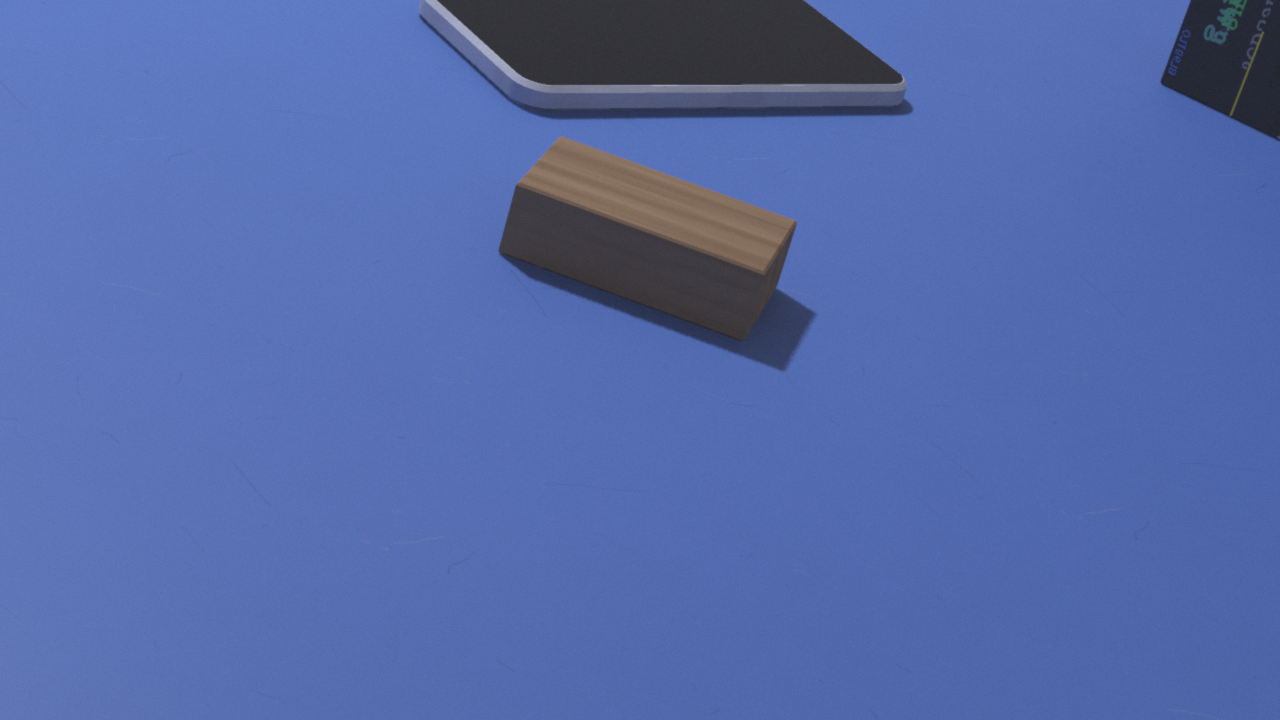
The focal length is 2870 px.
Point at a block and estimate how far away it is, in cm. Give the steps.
Location: (647, 237)
Endpoints: (515, 189), (777, 284)
Apparent span = √((777 - 515)² + (284 - 189)²) = 279 px
True span ≈ 7.3 cm
Distance = focal length × true span / apparent span = 2870 × 7.3 / 279 = 75.1 cm
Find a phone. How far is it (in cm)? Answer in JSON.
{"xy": [665, 54], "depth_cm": 87.1}
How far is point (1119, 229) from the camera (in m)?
0.86
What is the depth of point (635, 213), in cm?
73.2
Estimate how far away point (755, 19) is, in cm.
91.9
